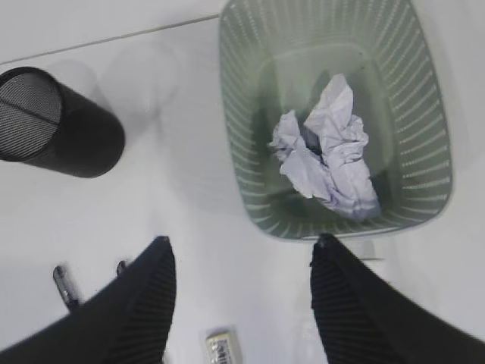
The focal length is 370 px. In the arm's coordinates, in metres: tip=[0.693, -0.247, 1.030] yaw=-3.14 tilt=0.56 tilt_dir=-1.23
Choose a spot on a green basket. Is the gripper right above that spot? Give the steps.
Green basket: pixel (246, 174)
Spot straight below the gripper: (285, 218)
Error right in the image ≈ -0.028 m
Error up in the image ≈ 0.037 m
Image right, in the arm's axes = (cos(yaw), sin(yaw)) = (cos(-3.14), sin(-3.14)) = (-1.000, -0.002)
Image up, in the arm's axes = (-sin(yaw), cos(yaw)) = (0.002, -1.000)
Move = error right × image right + error up × image up = -0.028 × (-1.000, -0.002) + 0.037 × (0.002, -1.000) = (0.028, -0.037) m
New position = tip + move = (0.693, -0.247) + (0.028, -0.037) = (0.721, -0.284) m
Distance to move = √(0.028² + (-0.037)²) = 0.046 m
Lined up (within 0.02 m)? 0.046 ≥ 0.02, so no
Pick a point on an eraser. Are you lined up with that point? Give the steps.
Eraser: pixel (223, 348)
Spot straight below the gripper: (285, 218)
Error right in the image ≈ -0.057 m
Error up in the image ≈ -0.115 m
Image right, in the arm's axes = (cos(yaw), sin(yaw)) = (cos(-3.14), sin(-3.14)) = (-1.000, -0.002)
Image up, in the arm's axes = (-sin(yaw), cos(yaw)) = (0.002, -1.000)
Move = error right × image right + error up × image up = -0.057 × (-1.000, -0.002) + (-0.115) × (0.002, -1.000) = (0.057, 0.115) m
New position = tip + move = (0.693, -0.247) + (0.057, 0.115) = (0.750, -0.132) m
Distance to move = √(0.057² + 0.115²) = 0.128 m
Lined up (within 0.02 m)? 0.128 ≥ 0.02, so no
